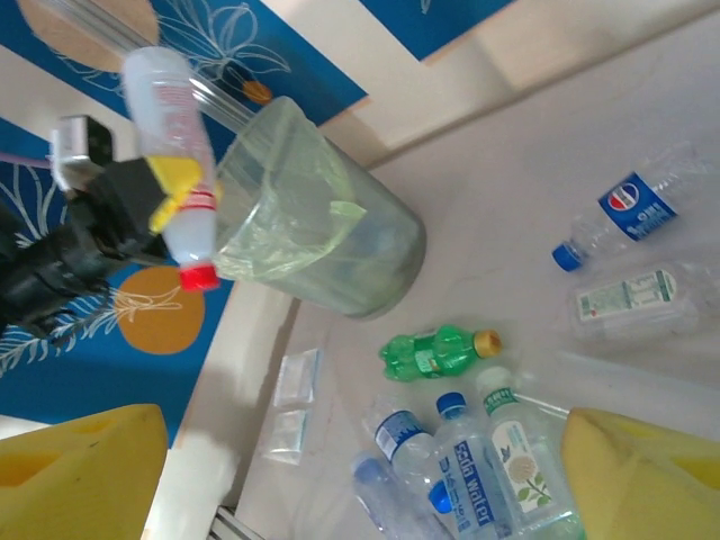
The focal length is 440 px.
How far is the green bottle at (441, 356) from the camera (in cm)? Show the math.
True size: about 5.4 cm
Edge pixels: (438, 328), (443, 375)
Size in the image = sqrt((443 - 438)^2 + (375 - 328)^2) = 47 px
Distance = focal length * true size / size in the image = 440 * 5.4 / 47 = 50.6 cm
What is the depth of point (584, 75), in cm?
59.7
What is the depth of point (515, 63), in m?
0.648
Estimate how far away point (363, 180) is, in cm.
61.8
